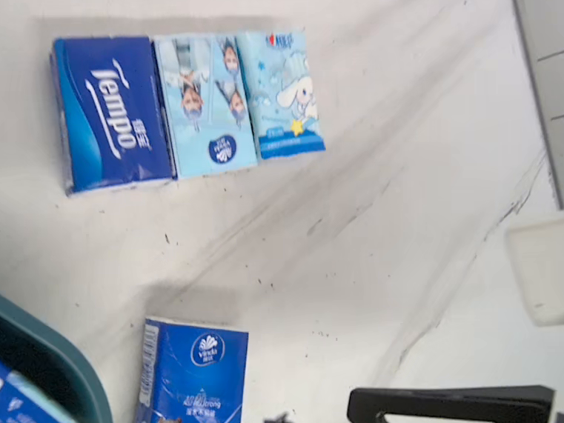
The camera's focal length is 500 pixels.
- what is distance of the surface at [240, 181] to the camera
Answer in cm. Round it. Format: JSON
- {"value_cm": 30}
- Can you tell how much farther the camera is from the surface at [305, 129] than from the surface at [87, 283]? Answer in cm. Round it. Format: JSON
- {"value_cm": 6}
- Is the surface at [198, 391] further away from the camera than the surface at [347, 20]? Format: JSON
- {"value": false}
